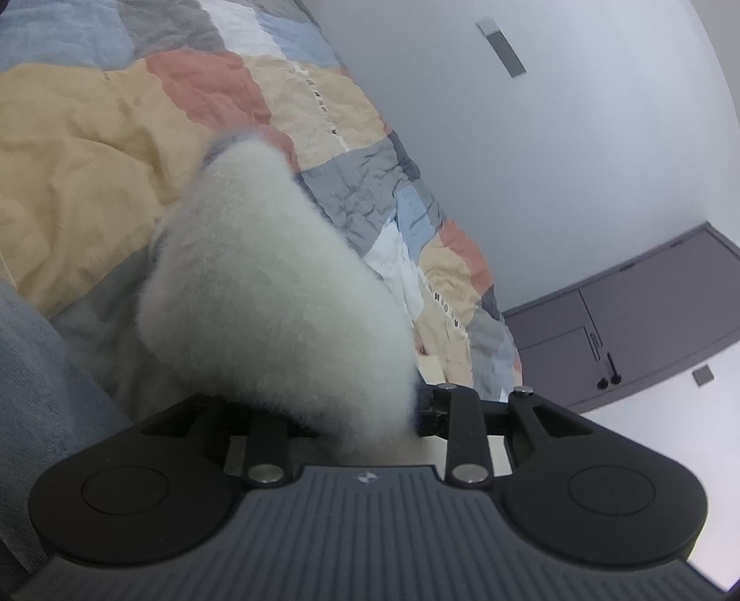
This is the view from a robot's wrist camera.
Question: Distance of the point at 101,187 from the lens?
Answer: It's roughly 18.8 cm from the lens.

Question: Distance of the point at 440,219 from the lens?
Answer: It's roughly 95.1 cm from the lens.

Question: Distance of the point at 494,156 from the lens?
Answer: It's roughly 167.6 cm from the lens.

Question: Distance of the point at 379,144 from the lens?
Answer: It's roughly 79.1 cm from the lens.

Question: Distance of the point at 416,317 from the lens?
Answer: It's roughly 56.3 cm from the lens.

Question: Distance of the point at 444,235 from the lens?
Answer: It's roughly 92.4 cm from the lens.

